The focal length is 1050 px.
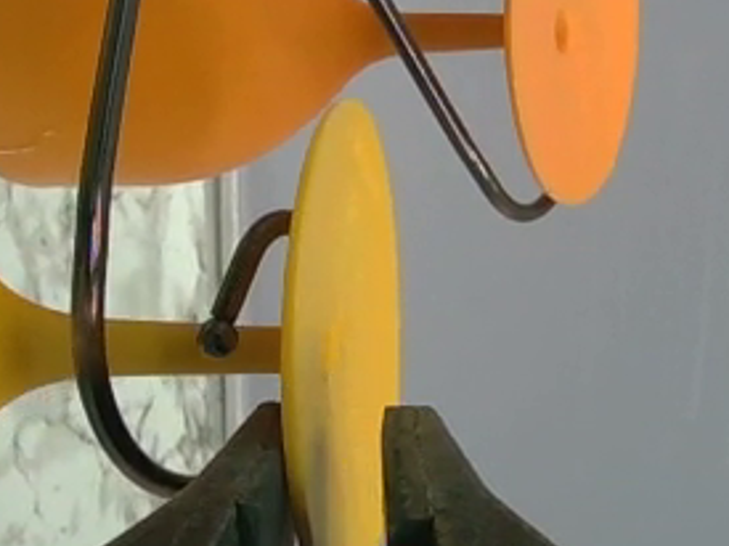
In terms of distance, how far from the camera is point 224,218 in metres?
0.664

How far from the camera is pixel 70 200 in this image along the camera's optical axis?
555mm

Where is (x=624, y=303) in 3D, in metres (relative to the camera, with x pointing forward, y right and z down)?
(0.555, 0.139, 0.016)

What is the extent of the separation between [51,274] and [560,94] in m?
0.391

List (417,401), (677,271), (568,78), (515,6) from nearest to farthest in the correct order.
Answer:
(515,6)
(568,78)
(677,271)
(417,401)

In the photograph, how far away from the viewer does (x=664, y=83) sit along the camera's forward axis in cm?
52.1

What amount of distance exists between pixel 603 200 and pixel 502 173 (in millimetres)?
60

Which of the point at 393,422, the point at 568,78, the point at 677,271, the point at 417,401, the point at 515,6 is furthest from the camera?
the point at 417,401

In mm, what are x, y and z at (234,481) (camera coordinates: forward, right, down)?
(111, -14, 22)

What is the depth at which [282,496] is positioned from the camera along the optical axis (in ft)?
0.394

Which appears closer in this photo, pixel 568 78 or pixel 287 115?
pixel 568 78

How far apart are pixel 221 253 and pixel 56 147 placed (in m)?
0.397

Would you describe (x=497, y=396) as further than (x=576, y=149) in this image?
Yes

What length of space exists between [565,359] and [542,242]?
67 mm

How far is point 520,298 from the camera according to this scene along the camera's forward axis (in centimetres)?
58.8

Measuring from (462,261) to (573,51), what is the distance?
1.238ft

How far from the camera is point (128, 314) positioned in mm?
605

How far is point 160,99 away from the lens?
25.7cm

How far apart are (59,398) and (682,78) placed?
0.366 m

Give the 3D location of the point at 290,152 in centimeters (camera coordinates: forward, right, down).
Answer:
(65.4, -4.6, -7.5)

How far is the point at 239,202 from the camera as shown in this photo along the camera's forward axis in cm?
67.4

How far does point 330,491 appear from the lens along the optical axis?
0.137 metres
